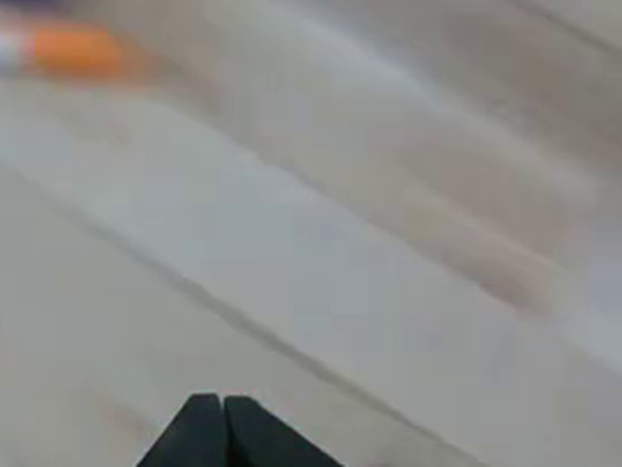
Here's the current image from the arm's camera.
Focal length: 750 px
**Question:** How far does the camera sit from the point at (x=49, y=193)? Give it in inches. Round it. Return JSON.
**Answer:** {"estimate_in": 9}

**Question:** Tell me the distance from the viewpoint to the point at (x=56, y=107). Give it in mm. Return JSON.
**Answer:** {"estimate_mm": 235}

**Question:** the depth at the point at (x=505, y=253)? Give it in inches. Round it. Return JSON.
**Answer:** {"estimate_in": 9}

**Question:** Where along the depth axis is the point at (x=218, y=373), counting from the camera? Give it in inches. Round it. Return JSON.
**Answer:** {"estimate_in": 9}

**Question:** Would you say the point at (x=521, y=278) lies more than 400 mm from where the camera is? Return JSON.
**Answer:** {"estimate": false}

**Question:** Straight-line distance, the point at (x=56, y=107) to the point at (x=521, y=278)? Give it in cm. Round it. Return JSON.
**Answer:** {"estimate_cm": 15}

